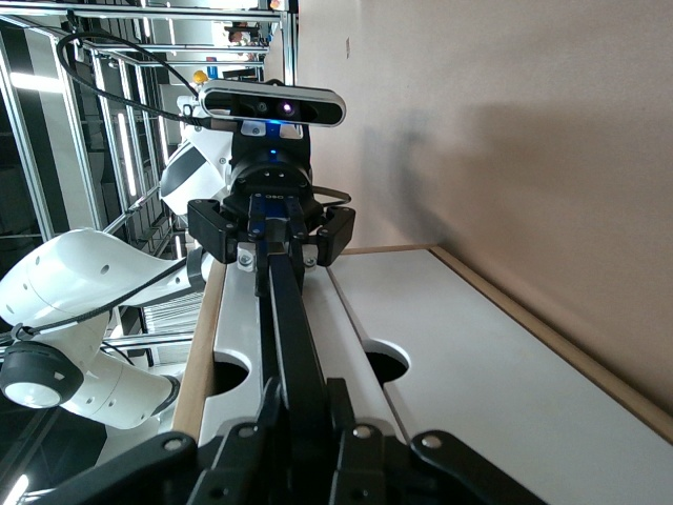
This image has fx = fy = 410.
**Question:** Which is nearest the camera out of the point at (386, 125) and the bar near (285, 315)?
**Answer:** The bar near (285, 315).

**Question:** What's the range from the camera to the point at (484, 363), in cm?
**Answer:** 19.7 centimeters.

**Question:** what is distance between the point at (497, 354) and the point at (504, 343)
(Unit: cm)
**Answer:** I get 1.1 centimeters.

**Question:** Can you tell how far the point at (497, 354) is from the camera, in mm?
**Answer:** About 203 millimeters.

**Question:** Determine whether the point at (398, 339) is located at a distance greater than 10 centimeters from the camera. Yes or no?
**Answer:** yes

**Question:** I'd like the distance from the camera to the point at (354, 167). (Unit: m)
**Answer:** Roughly 0.678 meters from the viewpoint.

